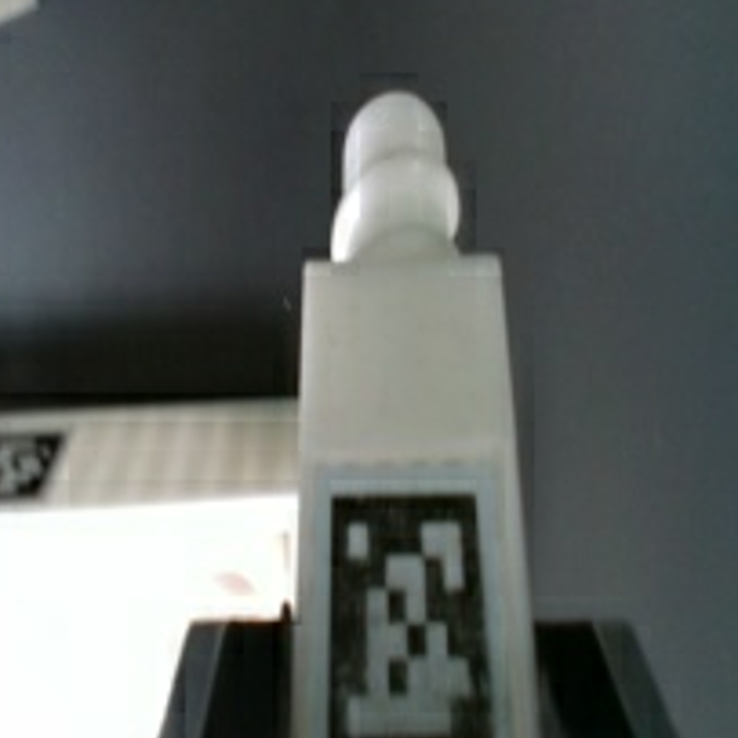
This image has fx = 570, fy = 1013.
**Question:** Depth reading at the spot at pixel column 234, row 85?
**Answer:** 15.4 cm from the camera.

**Question:** I need to know which of the spot at pixel column 634, row 521 and the spot at pixel column 281, row 412 is farther from the camera.
**Answer:** It's the spot at pixel column 634, row 521.

**Question:** Depth to the spot at pixel column 638, row 49, please.
**Answer:** 16.2 cm from the camera.

**Question:** Estimate the distance between the camera and the spot at pixel column 110, row 656.
**Answer:** 19.6 cm from the camera.

**Question:** Any idea how far the spot at pixel column 641, row 219 is from the spot at pixel column 525, row 329?
**Answer:** About 3.9 cm, straight-line.

